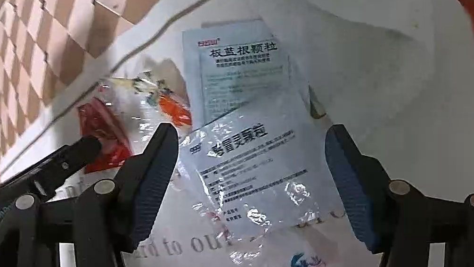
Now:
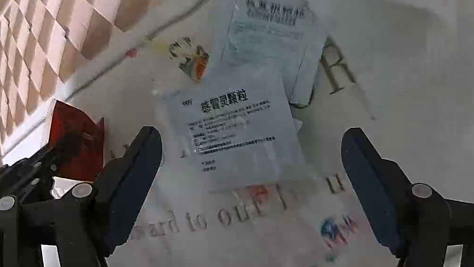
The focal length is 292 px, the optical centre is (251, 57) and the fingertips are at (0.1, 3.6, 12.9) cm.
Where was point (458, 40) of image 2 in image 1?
[437, 69]
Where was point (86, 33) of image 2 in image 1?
[63, 59]
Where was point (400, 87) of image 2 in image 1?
[373, 122]
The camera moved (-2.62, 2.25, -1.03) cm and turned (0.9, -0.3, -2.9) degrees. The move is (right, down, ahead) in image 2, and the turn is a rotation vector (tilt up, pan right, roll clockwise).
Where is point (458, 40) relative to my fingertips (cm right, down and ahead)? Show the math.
In image 1: (437, 69)
Lens distortion: too large to triangulate
Depth by eye ~ 14.2 cm
Right of the camera ~ 12.4 cm
Down from the camera ~ -1.0 cm
Offset = (right, down, depth) - fingertips = (12.4, -1.0, 14.2) - (0.1, 3.6, 12.9) = (12.3, -4.6, 1.3) cm
Between the fingers? no
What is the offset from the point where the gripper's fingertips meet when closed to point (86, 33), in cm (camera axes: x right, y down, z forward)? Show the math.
In image 1: (63, 59)
Lens distortion: too large to triangulate
Depth by eye ~ 30.2 cm
Right of the camera ~ -19.3 cm
Down from the camera ~ -2.8 cm
Offset = (right, down, depth) - fingertips = (-19.3, -2.8, 30.2) - (0.1, 3.6, 12.9) = (-19.4, -6.4, 17.3) cm
Between the fingers? no
